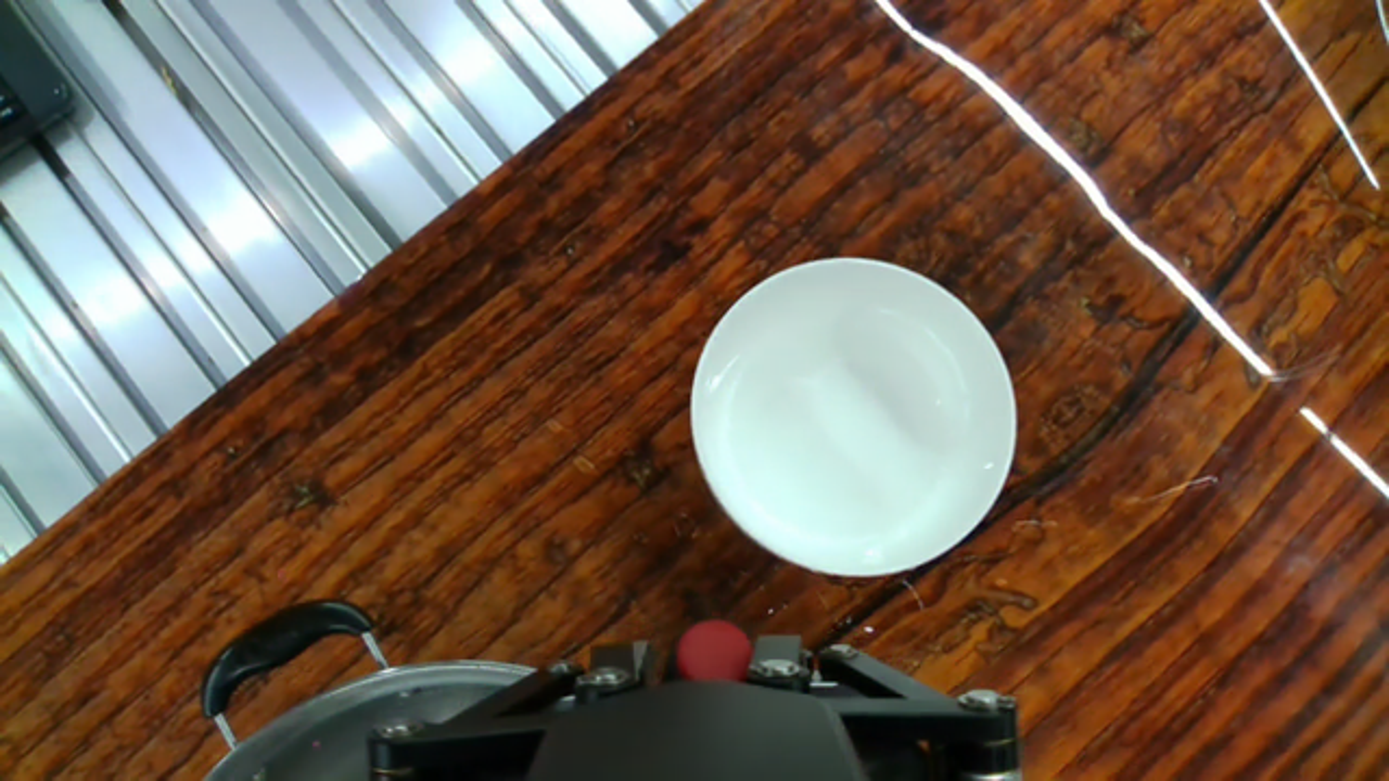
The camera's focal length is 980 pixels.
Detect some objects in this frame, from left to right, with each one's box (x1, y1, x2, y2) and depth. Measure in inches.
- black electronic device: [0, 0, 74, 156], 21.3 in
- metal pot: [202, 601, 532, 781], 17.5 in
- white bowl: [692, 258, 1016, 577], 20.6 in

